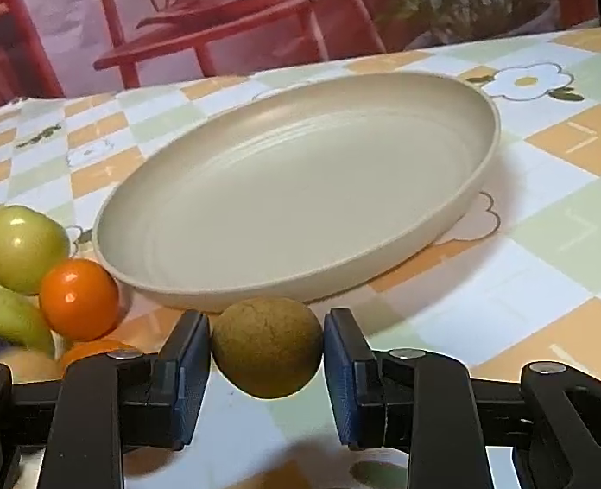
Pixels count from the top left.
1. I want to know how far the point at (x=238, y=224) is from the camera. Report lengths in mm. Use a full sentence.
From where the picture was taken, the point at (x=238, y=224) is about 309 mm away.
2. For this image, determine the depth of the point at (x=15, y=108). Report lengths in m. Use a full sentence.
The range from the camera to the point at (x=15, y=108) is 0.707 m.
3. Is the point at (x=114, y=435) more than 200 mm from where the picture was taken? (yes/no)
No.
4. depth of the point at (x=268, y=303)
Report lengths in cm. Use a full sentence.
From where the picture was taken, the point at (x=268, y=303) is about 14.8 cm away.
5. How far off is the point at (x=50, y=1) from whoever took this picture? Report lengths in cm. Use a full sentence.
The z-distance from the camera to the point at (x=50, y=1) is 87.5 cm.
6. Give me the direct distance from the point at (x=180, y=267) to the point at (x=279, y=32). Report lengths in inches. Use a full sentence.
The point at (x=279, y=32) lies at a distance from the point at (x=180, y=267) of about 31.4 in.
